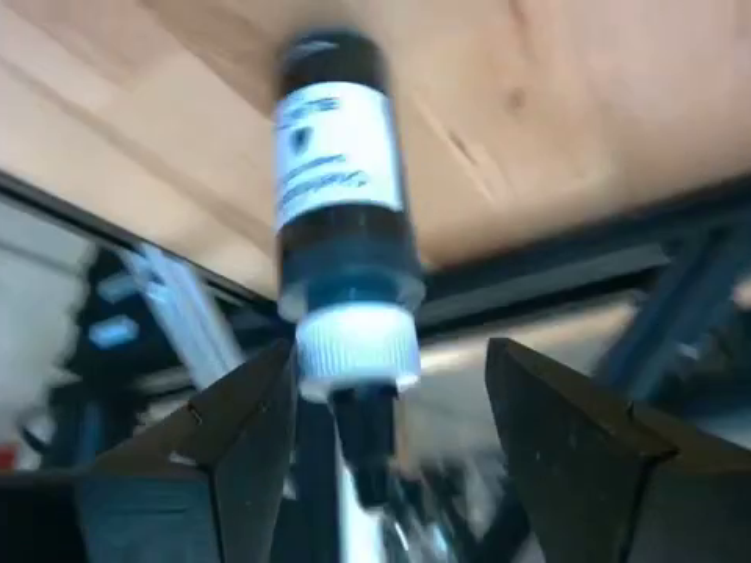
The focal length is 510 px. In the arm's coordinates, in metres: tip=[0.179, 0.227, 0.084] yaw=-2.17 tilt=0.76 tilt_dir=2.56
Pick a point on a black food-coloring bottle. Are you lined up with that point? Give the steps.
Black food-coloring bottle: at (352, 286)
Going straight down, the gripper lands at: (404, 353)
Offset right in the picture ≈ -0.011 m
Offset up in the picture ≈ 0.009 m
Picture right, in the arm's axes = (cos(yaw), sin(yaw)) = (cos(-2.17), sin(-2.17)) = (-0.564, -0.826)
Picture up, in the arm's axes = (-sin(yaw), cos(yaw)) = (0.826, -0.564)
Move = offset right × picture right + offset up × picture up = -0.011 × (-0.564, -0.826) + 0.009 × (0.826, -0.564) = (0.014, 0.004) m
New position = tip + move = (0.179, 0.227) + (0.014, 0.004) = (0.193, 0.231) m
Length of the move = √(0.014² + 0.004²) = 0.015 m
Lined up (within 0.02 m)? 0.015 < 0.02, so yes
